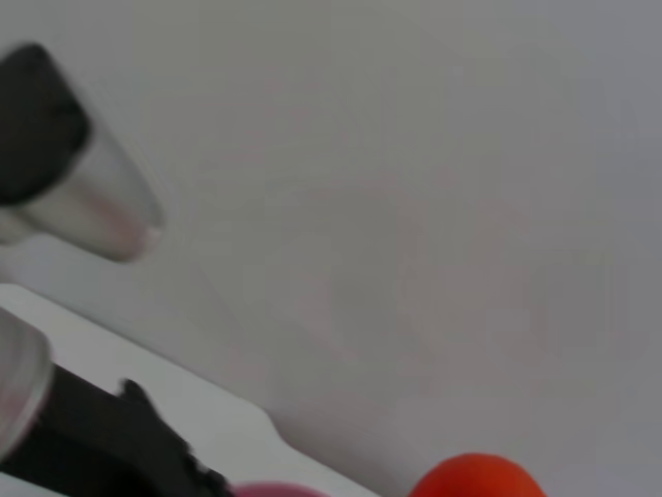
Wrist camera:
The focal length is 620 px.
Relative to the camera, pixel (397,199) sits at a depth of 43 cm.
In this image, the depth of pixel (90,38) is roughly 51 cm.
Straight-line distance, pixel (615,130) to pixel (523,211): 7 cm.
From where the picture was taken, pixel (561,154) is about 36 cm away.
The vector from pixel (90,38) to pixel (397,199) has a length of 29 cm.
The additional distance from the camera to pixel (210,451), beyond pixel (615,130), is 18 cm.
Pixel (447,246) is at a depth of 42 cm.
